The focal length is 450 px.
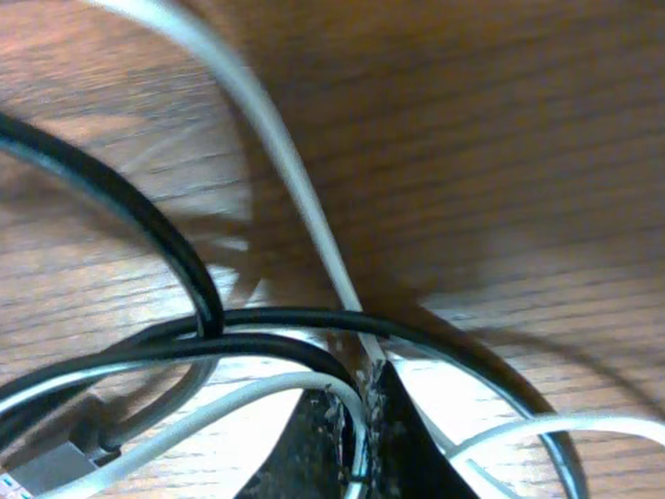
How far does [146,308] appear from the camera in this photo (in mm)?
103

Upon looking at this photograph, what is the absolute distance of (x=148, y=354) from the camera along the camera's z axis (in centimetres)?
9.5

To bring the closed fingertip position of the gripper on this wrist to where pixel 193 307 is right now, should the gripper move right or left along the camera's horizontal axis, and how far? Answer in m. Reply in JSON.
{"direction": "left", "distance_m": 0.031}

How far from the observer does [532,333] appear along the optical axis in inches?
3.81

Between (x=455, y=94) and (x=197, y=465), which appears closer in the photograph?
(x=455, y=94)

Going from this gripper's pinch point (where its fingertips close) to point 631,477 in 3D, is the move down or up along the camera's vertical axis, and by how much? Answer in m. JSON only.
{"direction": "down", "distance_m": 0.022}

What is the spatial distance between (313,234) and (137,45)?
48mm

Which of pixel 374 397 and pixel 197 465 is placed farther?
pixel 197 465

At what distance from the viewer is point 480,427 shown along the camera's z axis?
106mm

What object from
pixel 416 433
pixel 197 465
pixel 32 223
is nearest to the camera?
pixel 416 433

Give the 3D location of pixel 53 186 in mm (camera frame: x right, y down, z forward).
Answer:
(-58, -13, 95)

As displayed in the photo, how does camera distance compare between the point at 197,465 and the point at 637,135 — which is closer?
the point at 637,135

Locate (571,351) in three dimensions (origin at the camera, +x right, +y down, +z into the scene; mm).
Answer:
(53, 22, 97)

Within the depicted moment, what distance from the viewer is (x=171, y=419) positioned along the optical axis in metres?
0.113

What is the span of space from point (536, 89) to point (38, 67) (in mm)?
93

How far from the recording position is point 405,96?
8.2 centimetres

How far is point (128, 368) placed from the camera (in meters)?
0.096

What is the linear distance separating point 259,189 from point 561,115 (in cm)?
5.9

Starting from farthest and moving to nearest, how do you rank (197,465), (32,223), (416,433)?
(197,465)
(32,223)
(416,433)

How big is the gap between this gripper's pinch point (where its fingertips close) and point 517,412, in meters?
0.041

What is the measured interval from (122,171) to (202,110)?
0.022 metres

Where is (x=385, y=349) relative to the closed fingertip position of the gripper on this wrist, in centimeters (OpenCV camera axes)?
(0.9, -1.2, 0.5)

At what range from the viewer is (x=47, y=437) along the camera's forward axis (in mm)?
118

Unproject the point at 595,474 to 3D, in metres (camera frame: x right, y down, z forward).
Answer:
(0.065, 0.056, 0.109)

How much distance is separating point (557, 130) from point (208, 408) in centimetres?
9.2

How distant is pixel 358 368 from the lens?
0.102 meters

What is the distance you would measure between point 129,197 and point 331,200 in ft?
0.133
